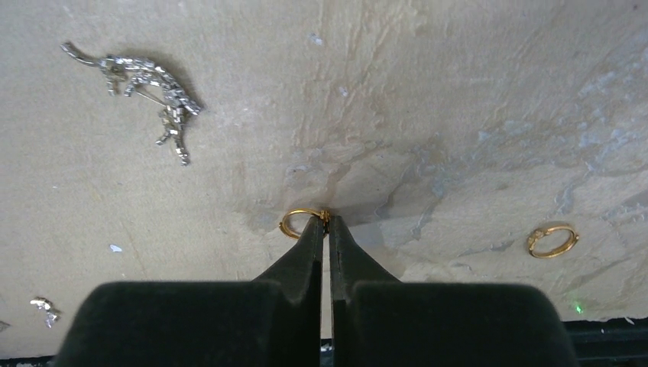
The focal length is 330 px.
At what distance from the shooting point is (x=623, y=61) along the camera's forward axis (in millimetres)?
107

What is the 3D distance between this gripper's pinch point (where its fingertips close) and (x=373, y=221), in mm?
21

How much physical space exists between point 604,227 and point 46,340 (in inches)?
13.33

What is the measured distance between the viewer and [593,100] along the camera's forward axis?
11.5 cm

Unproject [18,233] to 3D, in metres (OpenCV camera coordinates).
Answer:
(-0.154, 0.022, 0.163)

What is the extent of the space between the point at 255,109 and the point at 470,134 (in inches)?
3.16

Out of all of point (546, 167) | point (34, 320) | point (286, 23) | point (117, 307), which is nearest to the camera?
point (117, 307)

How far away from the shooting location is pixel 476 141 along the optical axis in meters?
0.126

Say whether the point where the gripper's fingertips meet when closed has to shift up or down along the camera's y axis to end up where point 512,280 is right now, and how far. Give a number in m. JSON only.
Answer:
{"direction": "down", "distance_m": 0.033}

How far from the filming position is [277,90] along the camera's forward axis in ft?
0.381

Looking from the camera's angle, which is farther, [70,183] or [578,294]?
[578,294]

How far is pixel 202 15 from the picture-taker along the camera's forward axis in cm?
10.3

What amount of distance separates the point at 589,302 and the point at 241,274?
0.633ft

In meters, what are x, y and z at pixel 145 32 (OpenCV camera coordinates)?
(-0.060, -0.050, 0.106)

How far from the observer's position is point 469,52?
107 millimetres

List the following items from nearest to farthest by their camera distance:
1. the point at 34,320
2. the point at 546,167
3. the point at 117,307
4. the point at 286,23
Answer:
the point at 117,307
the point at 286,23
the point at 546,167
the point at 34,320

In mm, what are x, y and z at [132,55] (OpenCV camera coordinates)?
(-66, -45, 110)

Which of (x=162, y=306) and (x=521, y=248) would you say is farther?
(x=521, y=248)

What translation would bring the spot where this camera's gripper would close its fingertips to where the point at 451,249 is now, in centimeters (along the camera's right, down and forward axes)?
(6.1, 1.4, 1.1)

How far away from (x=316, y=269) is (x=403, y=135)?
0.063 metres

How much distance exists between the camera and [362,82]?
4.47 inches

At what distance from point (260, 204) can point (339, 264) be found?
0.066 meters

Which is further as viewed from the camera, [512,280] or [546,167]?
[512,280]

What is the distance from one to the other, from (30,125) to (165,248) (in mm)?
75

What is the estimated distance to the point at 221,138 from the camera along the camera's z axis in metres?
0.128

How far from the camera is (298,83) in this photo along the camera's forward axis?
0.376 ft

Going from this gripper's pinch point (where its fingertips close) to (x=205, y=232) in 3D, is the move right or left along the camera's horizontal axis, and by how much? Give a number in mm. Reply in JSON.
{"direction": "left", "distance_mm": 58}
